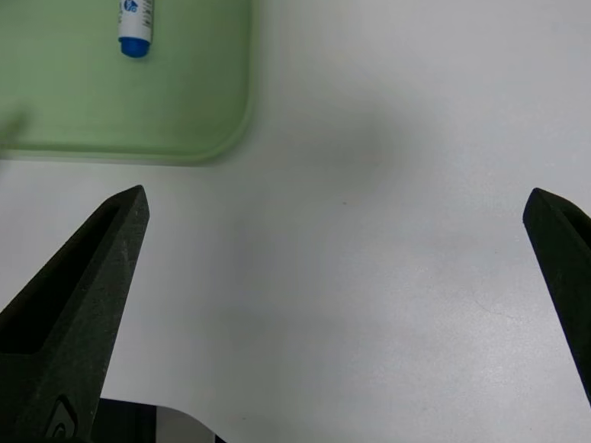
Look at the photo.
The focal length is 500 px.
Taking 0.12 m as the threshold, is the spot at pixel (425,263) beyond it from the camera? Yes
